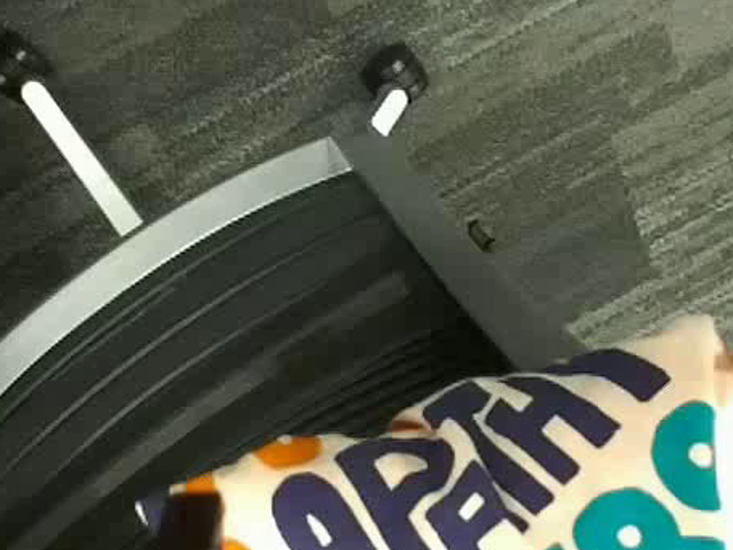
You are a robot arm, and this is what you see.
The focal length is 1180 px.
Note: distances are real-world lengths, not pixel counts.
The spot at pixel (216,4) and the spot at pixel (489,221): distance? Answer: 0.44 m.
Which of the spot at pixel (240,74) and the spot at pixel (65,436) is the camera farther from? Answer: The spot at pixel (240,74).
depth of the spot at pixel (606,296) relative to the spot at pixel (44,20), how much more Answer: 0.32 m.
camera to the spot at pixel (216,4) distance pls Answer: 1.32 m.
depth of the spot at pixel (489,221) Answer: 1.50 m.
